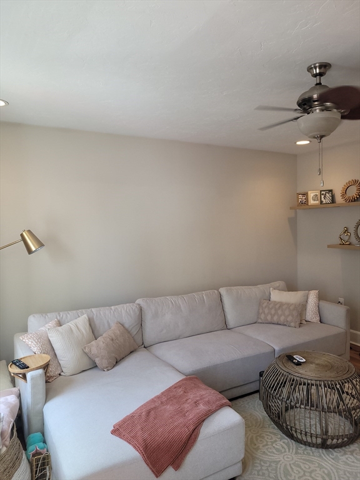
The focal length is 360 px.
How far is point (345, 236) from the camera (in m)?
4.310
